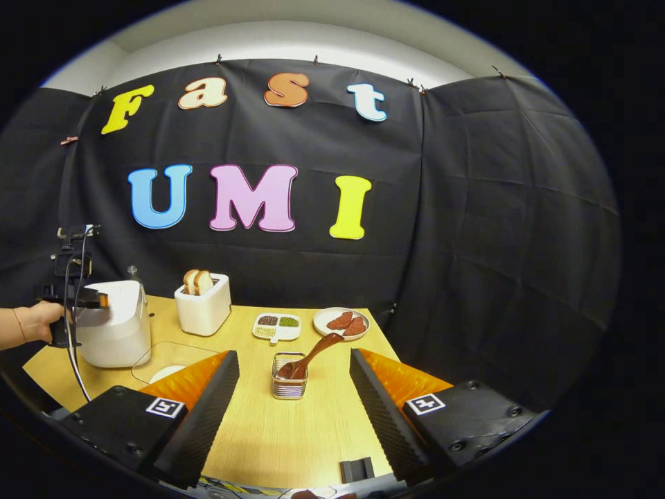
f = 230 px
- point 127,337 depth from viewpoint: 30.1 cm
- measured depth of the wooden spoon at pixel 312,354: 40.9 cm
- point 243,98 z distance from camera: 68.8 cm
